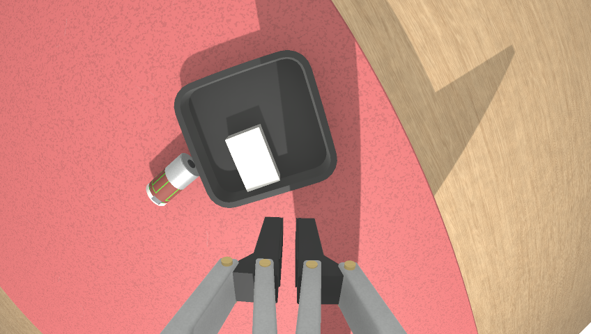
Q: How far does the battery at pixel (172, 179) lie from the point of view of this shot (meters)? A rough figure will do. Use a full sentence.
A: The z-distance from the camera to the battery at pixel (172, 179) is 0.24m.
Q: depth from camera for the surface at (173, 184)
Report lengths in meters. A rough figure will do. Use a full sentence.
A: The surface at (173, 184) sits 0.24m from the camera.
Q: Compute the depth of the surface at (214, 85) in camera coordinates. Report lengths in meters. A rough figure will do. Use a full sentence.
A: The surface at (214, 85) appears at a camera distance of 0.24m.
Q: From the camera, how far is the tray at pixel (250, 106) (meters)? A rough figure will do. Use a full sentence.
A: Relative to the camera, the tray at pixel (250, 106) sits at a depth of 0.24m.
Q: Quick one: depth of the surface at (54, 28) (meters)? A rough figure will do. Use a full sentence.
A: From the look of it, the surface at (54, 28) is 0.20m from the camera.
Q: Give me the depth of the surface at (384, 147). Report lengths in meters. A rough figure will do. Use a full sentence.
A: In this image, the depth of the surface at (384, 147) is roughly 0.26m.
Q: Based on this photo, what's the distance between the battery at pixel (172, 179) and the block at pixel (253, 158) (meters)? A rough figure will do. Use a full sentence.
A: Between the battery at pixel (172, 179) and the block at pixel (253, 158), the distance is 0.07m.
Q: Which is farther away in this picture, the surface at (58, 290) or the surface at (56, 124)? Use a full sentence.
A: Looking at the surface at (58, 290) and the surface at (56, 124), the one further back is the surface at (58, 290).
